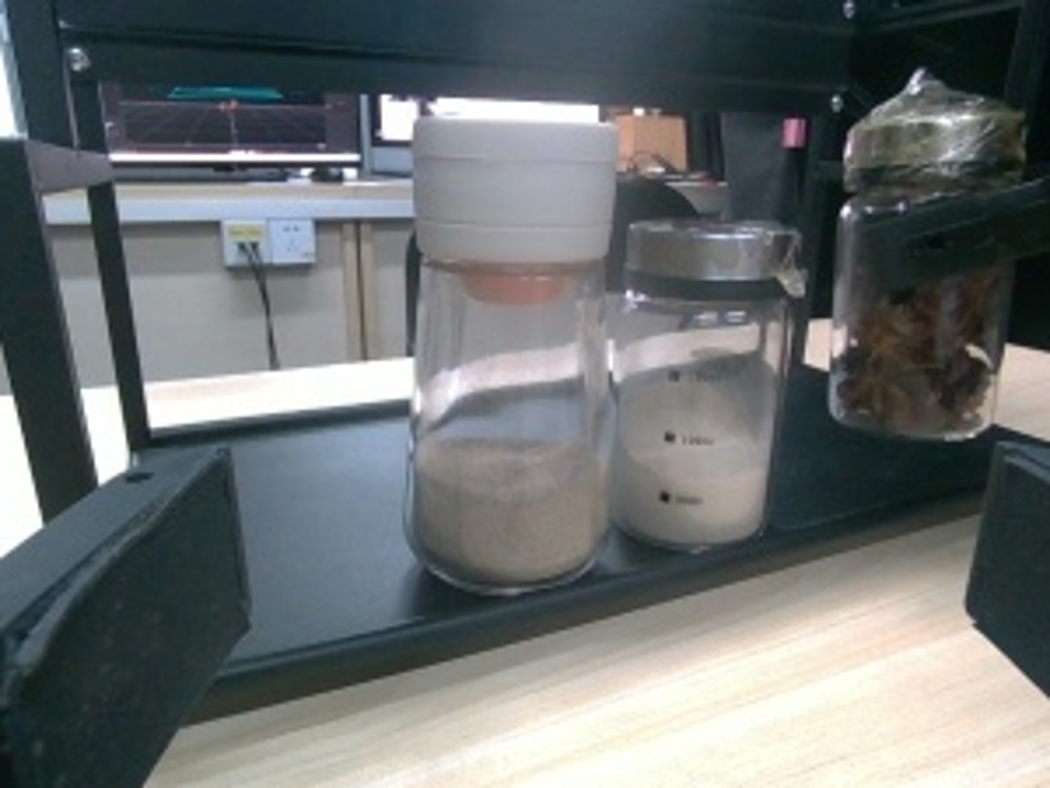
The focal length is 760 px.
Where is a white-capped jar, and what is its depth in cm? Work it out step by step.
Location: (512, 351)
Edges: (506, 594), (516, 121)
Size in the image = sqrt((516 - 506)**2 + (594 - 121)**2) = 473 px
Real size ~ 16.1 cm
Distance from the camera = focal length * real size / size in the image = 760 * 16.1 / 473 = 25.9 cm
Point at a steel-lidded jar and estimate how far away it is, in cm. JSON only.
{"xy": [701, 404], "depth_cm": 29.8}
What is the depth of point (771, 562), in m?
0.31
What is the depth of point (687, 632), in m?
0.28
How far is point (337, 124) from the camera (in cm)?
220.1
